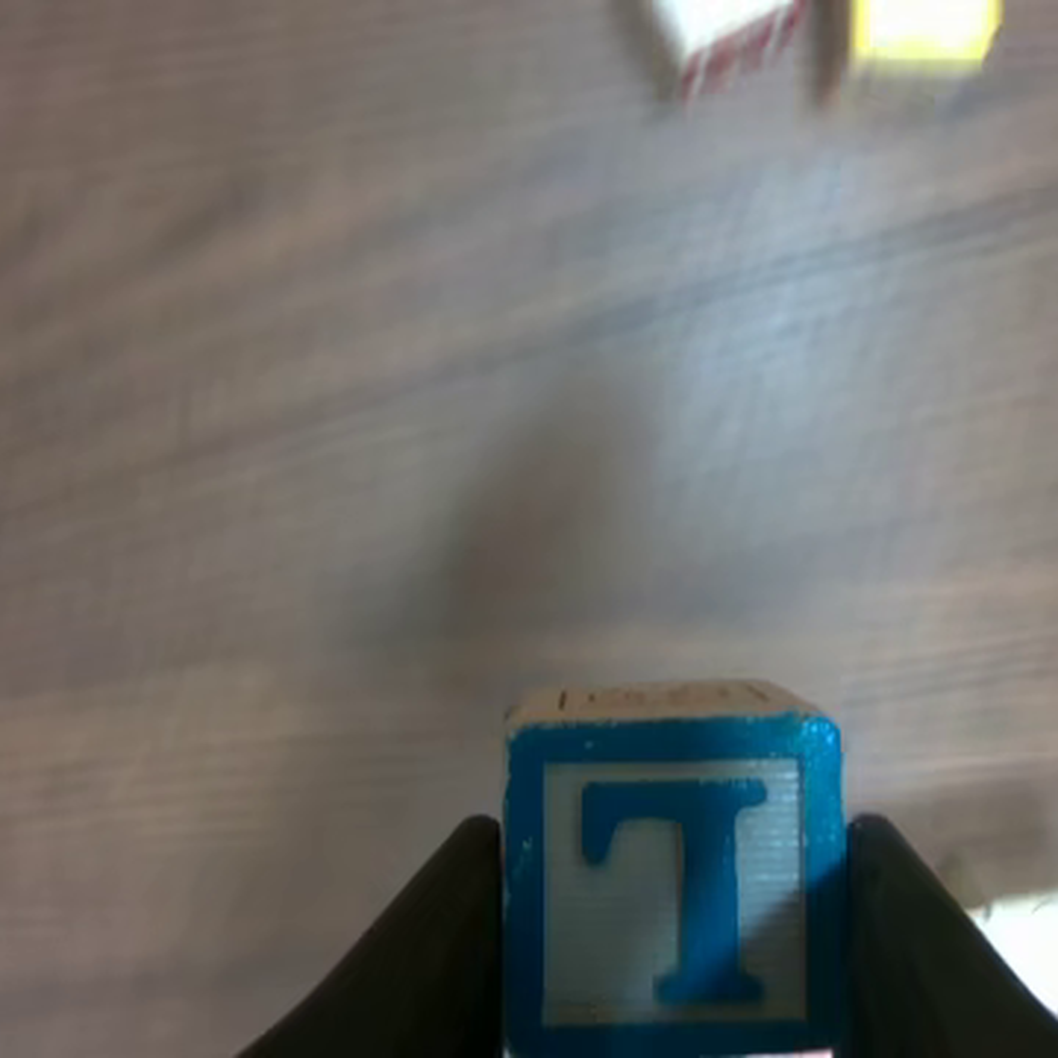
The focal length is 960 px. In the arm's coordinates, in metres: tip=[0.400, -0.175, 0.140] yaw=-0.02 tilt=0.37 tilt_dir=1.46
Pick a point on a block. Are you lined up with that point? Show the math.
Block: pixel (674, 839)
Going straight down, the gripper lands at: (646, 869)
Error right in the image ≈ 0.002 m
Error up in the image ≈ 0.008 m
Image right, in the arm's axes = (cos(yaw), sin(yaw)) = (cos(-0.02), sin(-0.02)) = (1.000, -0.020)
Image up, in the arm's axes = (-sin(yaw), cos(yaw)) = (0.020, 1.000)
Move = error right · image right + error up · image up = 0.002 · (1.000, -0.020) + 0.008 · (0.020, 1.000) = (0.002, 0.008) m
Goal = tip + move = (0.400, -0.175) + (0.002, 0.008) = (0.402, -0.167) m
Distance to move = √(0.002² + 0.008²) = 0.008 m
Lined up (within 0.02 m)? 0.008 < 0.02, so yes
